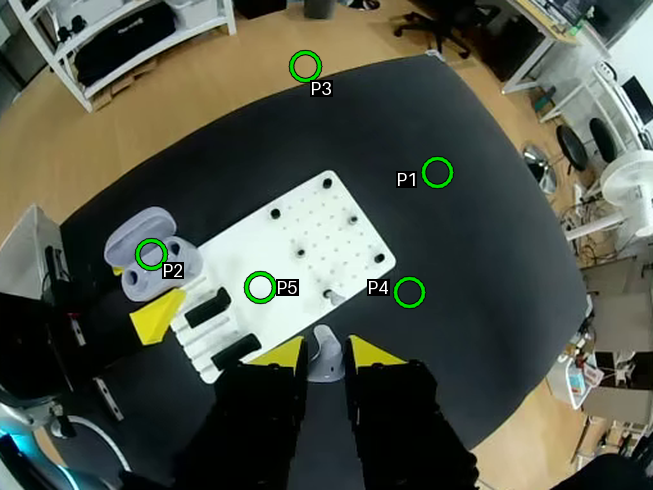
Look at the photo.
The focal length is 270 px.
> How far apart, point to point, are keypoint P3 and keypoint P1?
Roughly 1.358 m
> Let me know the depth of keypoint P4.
Roughly 0.349 m
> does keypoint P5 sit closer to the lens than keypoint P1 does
Yes
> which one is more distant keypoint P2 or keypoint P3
Keypoint P3
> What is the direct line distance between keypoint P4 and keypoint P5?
Roughly 0.194 m
